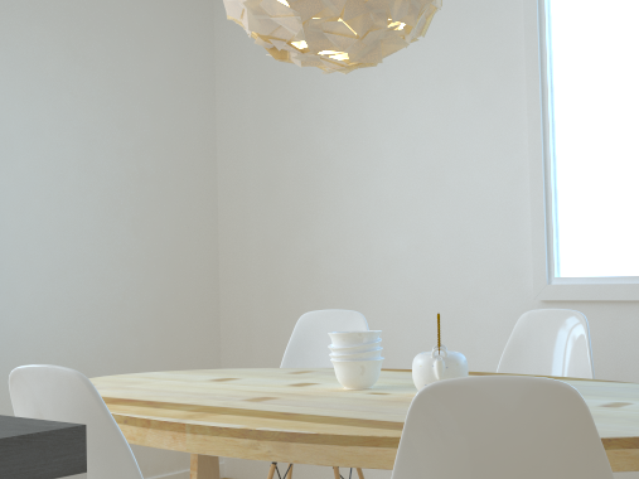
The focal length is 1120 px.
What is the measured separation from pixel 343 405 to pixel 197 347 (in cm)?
296

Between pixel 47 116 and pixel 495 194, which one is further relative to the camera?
pixel 47 116

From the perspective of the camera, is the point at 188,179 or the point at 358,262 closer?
the point at 358,262

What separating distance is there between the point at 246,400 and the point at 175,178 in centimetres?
278

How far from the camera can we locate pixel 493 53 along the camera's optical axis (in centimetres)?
466

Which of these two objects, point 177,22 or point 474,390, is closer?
point 474,390

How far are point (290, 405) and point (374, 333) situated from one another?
15.2 inches

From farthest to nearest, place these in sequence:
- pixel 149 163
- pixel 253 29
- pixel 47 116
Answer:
1. pixel 149 163
2. pixel 47 116
3. pixel 253 29

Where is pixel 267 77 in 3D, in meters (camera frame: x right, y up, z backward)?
(-0.25, 0.81, -5.54)

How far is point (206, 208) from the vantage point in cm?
572

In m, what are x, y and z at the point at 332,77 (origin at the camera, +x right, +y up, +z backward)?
(0.06, 0.77, -5.26)

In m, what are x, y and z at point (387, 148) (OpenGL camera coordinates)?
(0.31, 0.42, -5.04)

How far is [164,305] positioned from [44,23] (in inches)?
57.0

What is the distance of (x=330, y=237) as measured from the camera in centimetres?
527

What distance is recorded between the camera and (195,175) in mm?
5668

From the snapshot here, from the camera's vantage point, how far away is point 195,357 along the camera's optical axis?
5.64 meters

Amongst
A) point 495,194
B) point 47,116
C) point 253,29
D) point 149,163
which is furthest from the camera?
point 149,163

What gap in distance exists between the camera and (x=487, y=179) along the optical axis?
4686 mm

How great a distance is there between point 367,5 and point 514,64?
6.45ft

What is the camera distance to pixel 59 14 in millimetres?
5085

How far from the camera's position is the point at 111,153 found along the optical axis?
528 centimetres

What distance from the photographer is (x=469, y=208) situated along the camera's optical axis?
4.74 meters

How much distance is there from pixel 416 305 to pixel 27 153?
72.1 inches
